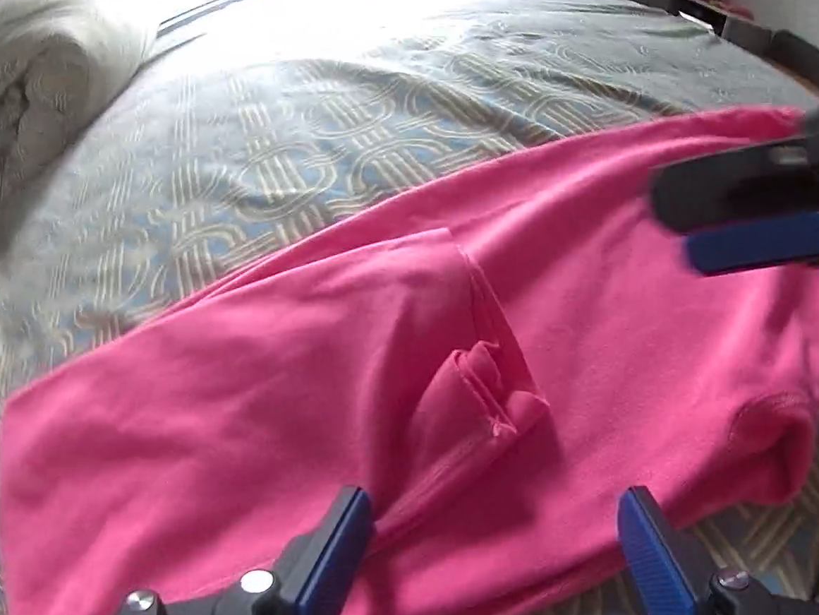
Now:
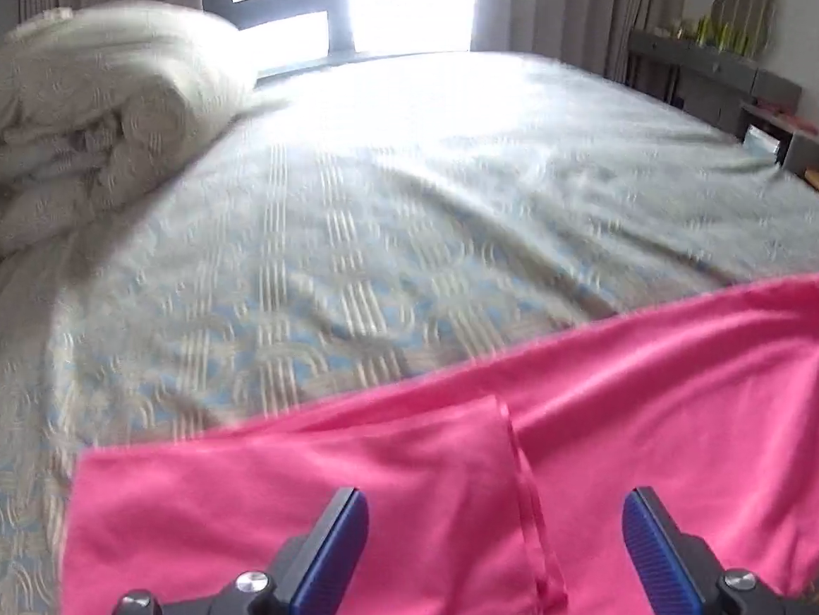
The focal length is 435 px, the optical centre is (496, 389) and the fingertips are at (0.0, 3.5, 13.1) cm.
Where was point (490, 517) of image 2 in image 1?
[440, 338]
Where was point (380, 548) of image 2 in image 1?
[311, 407]
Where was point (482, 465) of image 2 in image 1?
[422, 279]
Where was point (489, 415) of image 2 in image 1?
[427, 237]
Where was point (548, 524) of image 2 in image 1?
[517, 335]
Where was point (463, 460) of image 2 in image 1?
[400, 279]
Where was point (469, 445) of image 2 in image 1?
[405, 262]
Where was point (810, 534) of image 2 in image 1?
out of view
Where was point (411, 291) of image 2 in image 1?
[331, 151]
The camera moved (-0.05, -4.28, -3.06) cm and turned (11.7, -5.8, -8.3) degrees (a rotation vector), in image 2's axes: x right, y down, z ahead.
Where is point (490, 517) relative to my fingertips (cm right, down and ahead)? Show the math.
In image 1: (440, 338)
Lens distortion: small
Corrected for the turn = (440, 338) rotated by (-11.7, 5.8, 8.3) degrees = (486, 423)
Parallax in y = 423 - 517 = -94 px
Pixels from centre = 423 - 389 = 34 px
Depth = (focal length * move down - pixels from centre * move ahead) / parallax = (435 * (-4.28) - 34 * (-3.06)) / (-94) = (-1861.8 - (-104.04)) / (-94) = -1757.76 / (-94) = 18.7 cm
Right of the camera ≈ -0.3 cm
Down from the camera ≈ 5.7 cm
Offset = (right, down, depth) - fingertips = (-0.3, 5.7, 18.7) - (0.0, 3.5, 13.1) = (-0.3, 2.2, 5.6) cm
Would the fingertips close on that exact spot? no
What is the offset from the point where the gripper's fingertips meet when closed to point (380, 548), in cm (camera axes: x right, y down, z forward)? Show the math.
In image 1: (311, 407)
Lens distortion: too large to triangulate
Depth by eye ≈ 16.7 cm
Right of the camera ≈ -4.8 cm
Down from the camera ≈ 6.6 cm
Offset = (right, down, depth) - fingertips = (-4.8, 6.6, 16.7) - (0.0, 3.5, 13.1) = (-4.8, 3.1, 3.6) cm
Would the fingertips close on that exact spot? no
